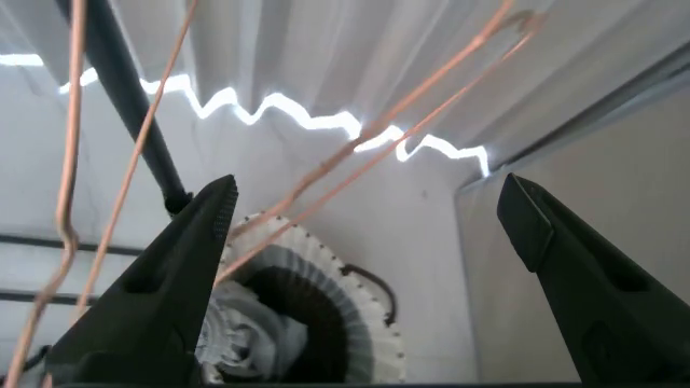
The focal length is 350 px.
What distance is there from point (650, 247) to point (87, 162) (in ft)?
5.037

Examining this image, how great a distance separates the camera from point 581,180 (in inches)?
38.36

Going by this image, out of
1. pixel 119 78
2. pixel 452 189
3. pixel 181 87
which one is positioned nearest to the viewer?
pixel 119 78

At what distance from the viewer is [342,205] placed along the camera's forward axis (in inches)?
49.38

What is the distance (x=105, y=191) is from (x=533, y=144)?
1444mm

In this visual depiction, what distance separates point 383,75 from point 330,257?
63.9 centimetres

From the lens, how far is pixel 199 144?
1.174m

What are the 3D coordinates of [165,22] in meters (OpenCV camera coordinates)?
(-0.486, -0.475, 0.945)

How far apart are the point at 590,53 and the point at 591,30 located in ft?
0.308

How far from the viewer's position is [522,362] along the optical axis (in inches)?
40.99

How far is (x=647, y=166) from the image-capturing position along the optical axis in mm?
828

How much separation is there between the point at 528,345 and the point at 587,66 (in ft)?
2.779

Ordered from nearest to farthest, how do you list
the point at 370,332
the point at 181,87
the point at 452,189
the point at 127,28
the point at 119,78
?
the point at 119,78 < the point at 370,332 < the point at 127,28 < the point at 181,87 < the point at 452,189

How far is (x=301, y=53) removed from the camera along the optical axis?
102.1 cm

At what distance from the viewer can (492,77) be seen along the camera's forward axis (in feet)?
3.511

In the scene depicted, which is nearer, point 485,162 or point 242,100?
point 242,100

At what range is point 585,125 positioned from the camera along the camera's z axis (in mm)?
1010

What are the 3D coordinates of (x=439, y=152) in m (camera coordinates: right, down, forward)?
(0.409, -0.179, 1.473)

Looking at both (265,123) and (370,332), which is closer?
(370,332)

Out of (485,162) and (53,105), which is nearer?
(53,105)

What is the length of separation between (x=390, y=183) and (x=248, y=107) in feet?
1.948

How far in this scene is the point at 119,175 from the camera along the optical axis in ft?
3.494

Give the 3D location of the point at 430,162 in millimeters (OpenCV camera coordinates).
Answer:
(365, -135, 1442)
